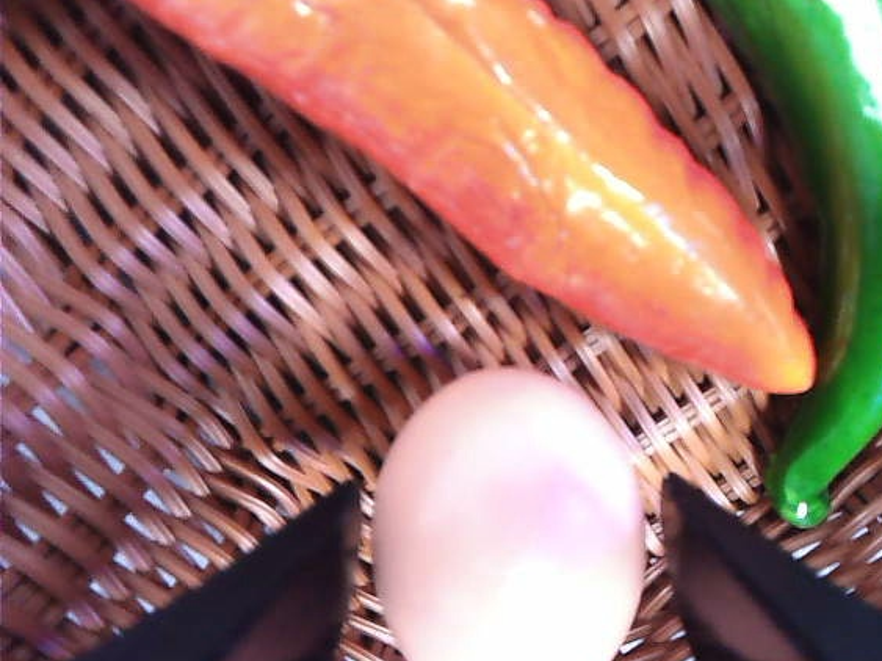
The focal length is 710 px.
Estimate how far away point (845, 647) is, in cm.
7.3
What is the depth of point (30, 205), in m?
0.117
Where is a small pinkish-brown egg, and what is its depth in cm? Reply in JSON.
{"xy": [509, 531], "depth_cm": 10.0}
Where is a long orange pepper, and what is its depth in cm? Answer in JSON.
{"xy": [486, 152], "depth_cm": 9.0}
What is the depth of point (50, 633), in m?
0.123
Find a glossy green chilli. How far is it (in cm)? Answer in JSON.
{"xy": [878, 184], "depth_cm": 10.0}
